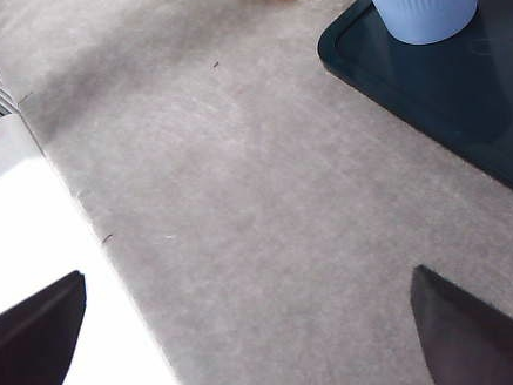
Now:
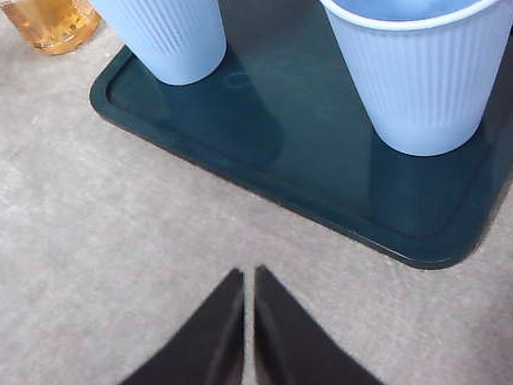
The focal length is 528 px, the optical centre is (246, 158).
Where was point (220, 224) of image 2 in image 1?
[439, 198]
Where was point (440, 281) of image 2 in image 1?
out of view
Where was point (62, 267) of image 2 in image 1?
[271, 205]
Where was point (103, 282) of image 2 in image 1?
[308, 228]
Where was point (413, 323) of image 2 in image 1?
out of view
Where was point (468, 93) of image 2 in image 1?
out of view
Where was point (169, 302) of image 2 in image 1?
[373, 264]
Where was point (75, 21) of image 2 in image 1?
out of view
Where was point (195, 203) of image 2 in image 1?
[414, 171]
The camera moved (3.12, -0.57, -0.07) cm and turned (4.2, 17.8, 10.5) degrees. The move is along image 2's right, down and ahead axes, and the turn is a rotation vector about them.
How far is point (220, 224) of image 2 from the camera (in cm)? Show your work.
Match in image 1: (439, 198)
Lens distortion: small
Without the rotation = (439, 198) rotated by (-4.2, -17.8, -10.5) degrees = (276, 214)
Parallax in x = 276 - 220 = 56 px
Pixels from centre = 276 - 246 = 30 px
Depth = (focal length * move right - pixels from centre * move ahead) / parallax = (528 * 3.12 - 30 * (-0.07)) / 56 = (1647.36 - (-2.1)) / 56 = 1649.46 / 56 = 29.5 cm
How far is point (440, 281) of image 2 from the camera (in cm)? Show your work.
Match in image 1: out of view, so can't triangulate
Depth ~ 24.7 cm
